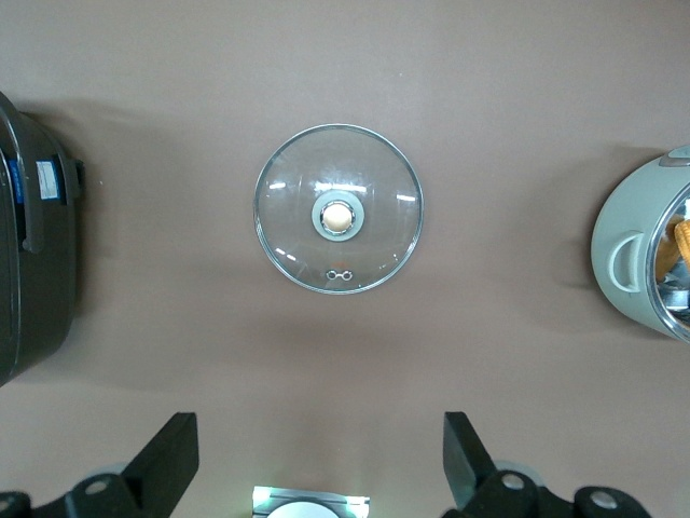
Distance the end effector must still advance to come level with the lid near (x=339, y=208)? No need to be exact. The lid near (x=339, y=208): 15 inches.
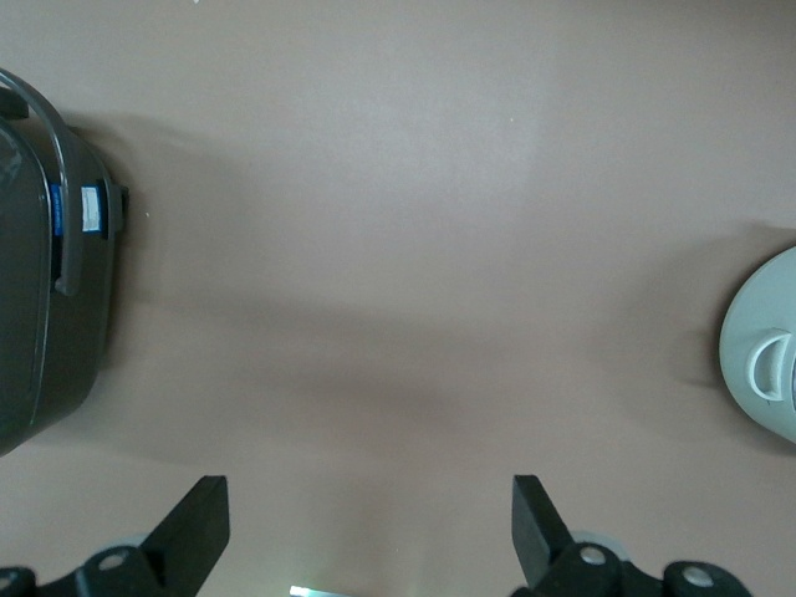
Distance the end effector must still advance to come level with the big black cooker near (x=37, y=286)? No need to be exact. The big black cooker near (x=37, y=286): 11 inches.
